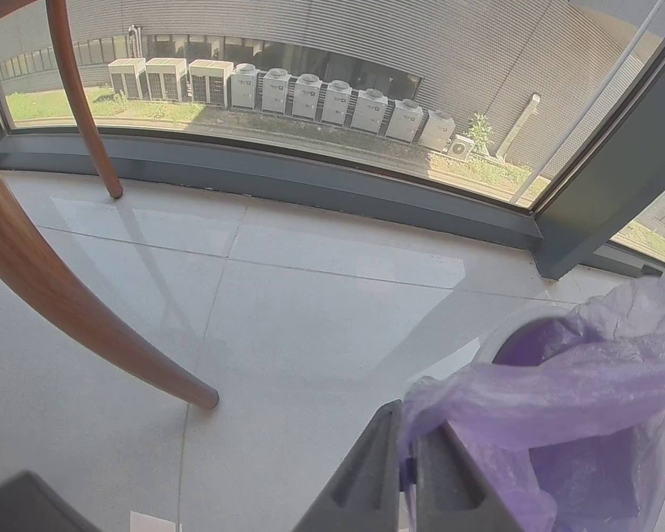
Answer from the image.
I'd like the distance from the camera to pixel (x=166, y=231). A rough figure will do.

44 centimetres

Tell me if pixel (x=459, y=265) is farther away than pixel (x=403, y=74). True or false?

True

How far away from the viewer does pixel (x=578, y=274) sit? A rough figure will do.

55 centimetres

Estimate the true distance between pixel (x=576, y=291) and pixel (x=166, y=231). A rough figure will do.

88 centimetres

